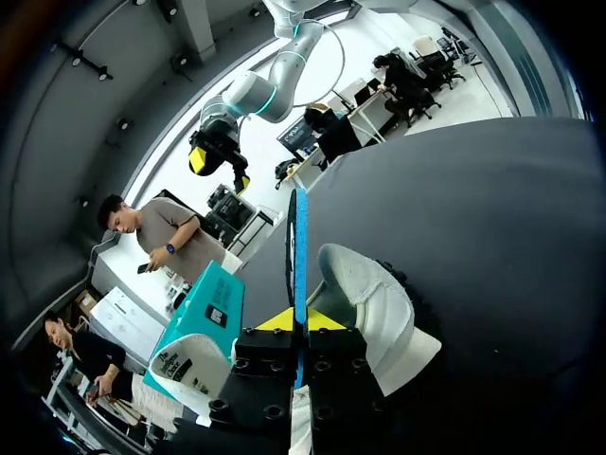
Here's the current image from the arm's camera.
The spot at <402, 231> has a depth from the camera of 9.8 inches.
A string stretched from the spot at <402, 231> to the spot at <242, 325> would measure 15.8 inches.
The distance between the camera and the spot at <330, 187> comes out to 25.9 inches.
